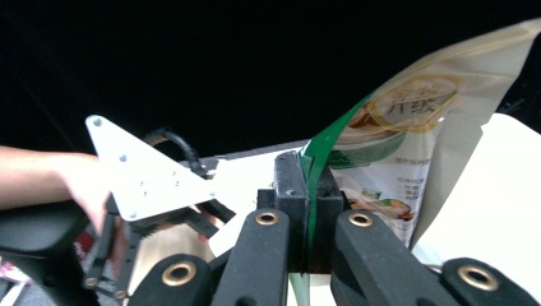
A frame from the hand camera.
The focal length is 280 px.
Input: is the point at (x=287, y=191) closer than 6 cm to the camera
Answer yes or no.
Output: No.
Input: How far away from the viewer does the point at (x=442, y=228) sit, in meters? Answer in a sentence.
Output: The z-distance from the camera to the point at (x=442, y=228) is 0.325 m.
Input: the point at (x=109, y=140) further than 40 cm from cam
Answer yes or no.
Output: No.
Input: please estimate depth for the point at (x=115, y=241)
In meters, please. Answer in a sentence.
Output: In camera coordinates, the point at (x=115, y=241) has a depth of 0.224 m.
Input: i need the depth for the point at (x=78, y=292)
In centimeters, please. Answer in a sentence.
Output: The z-distance from the camera to the point at (x=78, y=292) is 43.7 cm.
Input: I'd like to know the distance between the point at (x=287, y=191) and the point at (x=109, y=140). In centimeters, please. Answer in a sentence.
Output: The real-world distance between the point at (x=287, y=191) and the point at (x=109, y=140) is approximately 14.8 cm.
